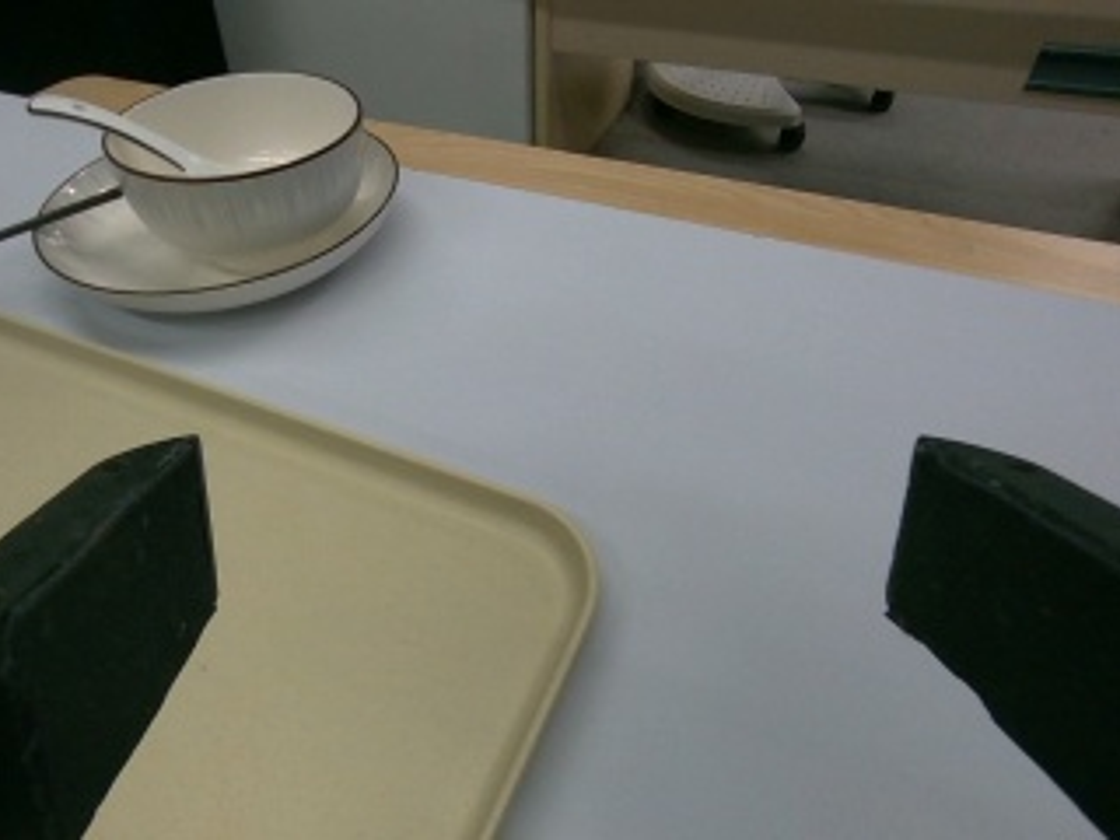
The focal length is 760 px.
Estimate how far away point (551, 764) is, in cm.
20.2
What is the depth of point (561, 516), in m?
0.24
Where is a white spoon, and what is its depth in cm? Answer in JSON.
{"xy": [54, 106], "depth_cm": 32.7}
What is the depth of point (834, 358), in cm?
31.3
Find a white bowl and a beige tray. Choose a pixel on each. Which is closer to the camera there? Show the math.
White bowl: at (267, 124), depth ≈ 38.4 cm
Beige tray: at (344, 726), depth ≈ 21.1 cm
Comparison: 21.1 < 38.4
Closer: beige tray
